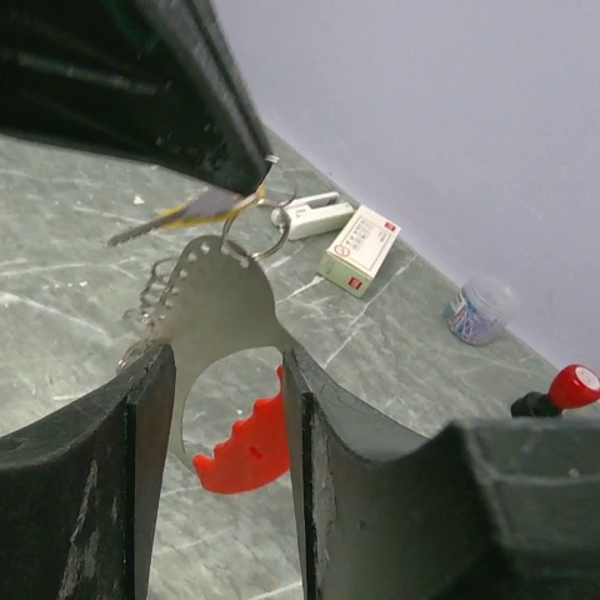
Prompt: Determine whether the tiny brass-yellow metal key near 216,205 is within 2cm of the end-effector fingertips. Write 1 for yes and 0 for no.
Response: 0

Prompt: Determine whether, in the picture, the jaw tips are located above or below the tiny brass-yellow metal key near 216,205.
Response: below

